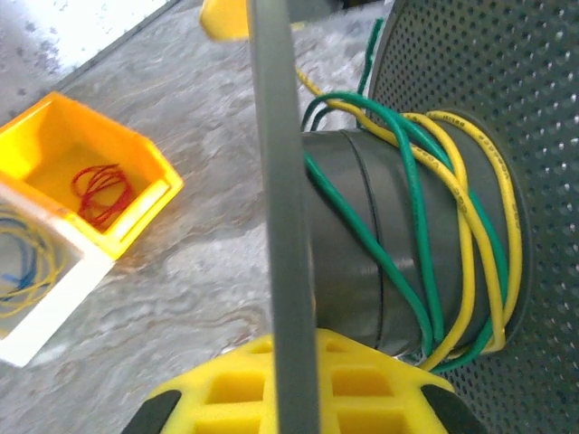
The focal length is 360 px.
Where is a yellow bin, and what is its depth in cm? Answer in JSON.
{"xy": [59, 137], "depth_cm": 44.4}
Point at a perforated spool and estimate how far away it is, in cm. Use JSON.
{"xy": [499, 61], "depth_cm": 9.9}
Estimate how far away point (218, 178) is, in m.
0.477
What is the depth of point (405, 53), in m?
0.142
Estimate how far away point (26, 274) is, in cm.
37.2
